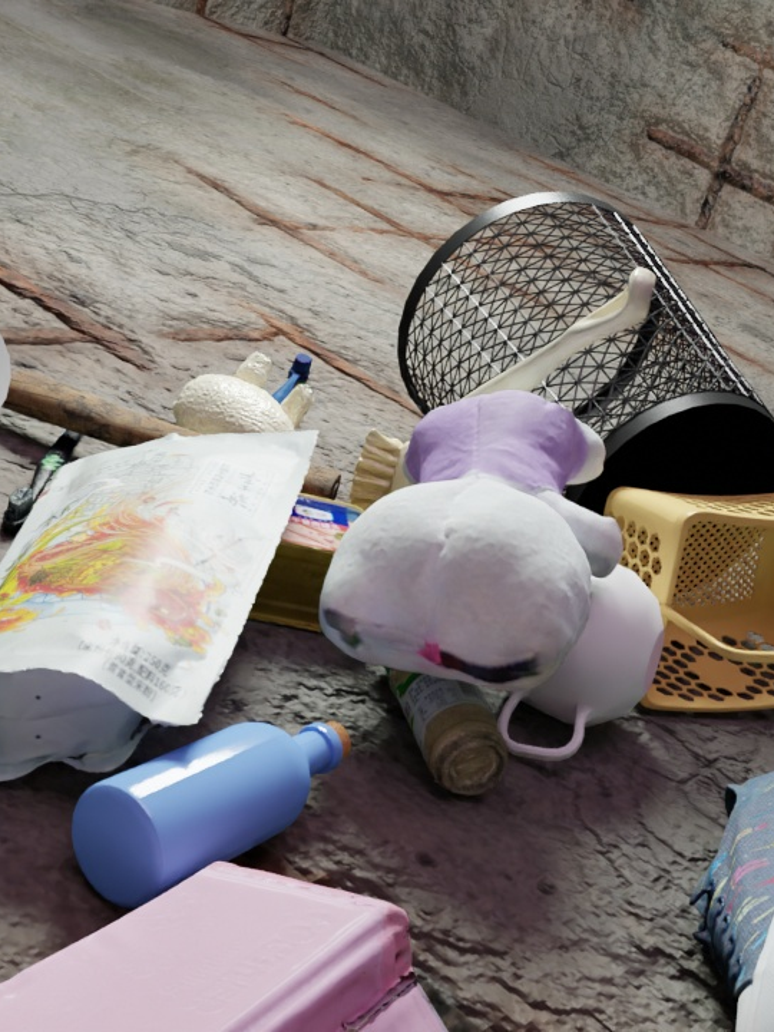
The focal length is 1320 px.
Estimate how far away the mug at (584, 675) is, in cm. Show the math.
Opposite edges: (641, 579), (514, 755)
Actual size parallel to the image plane ≈ 11.6 cm
Apparent size = √((641 − 514)² + (755 − 579)²) = 217 px
Distance = focal length × actual size / apparent size = 1320 × 11.6 / 217 = 70.6 cm
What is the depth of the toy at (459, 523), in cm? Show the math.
Opposite edges: (541, 395), (400, 670)
Actual size parallel to the image plane ≈ 15.6 cm
Apparent size = √((541 − 400)² + (670 − 395)²) = 309 px
Distance = focal length × actual size / apparent size = 1320 × 15.6 / 309 = 66.6 cm
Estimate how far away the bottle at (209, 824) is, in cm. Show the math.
Opposite edges: (78, 864), (345, 729)
Actual size parallel to the image plane ≈ 12.0 cm
Apparent size = √((345 − 78)² + (864 − 729)²) = 299 px
Distance = focal length × actual size / apparent size = 1320 × 12.0 / 299 = 53.0 cm
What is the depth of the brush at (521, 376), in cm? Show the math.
Opposite edges: (351, 480), (652, 295)
Actual size parallel to the image plane ≈ 20.8 cm
Apparent size = √((652 − 351)² + (480 − 295)²) = 353 px
Distance = focal length × actual size / apparent size = 1320 × 20.8 / 353 = 77.8 cm
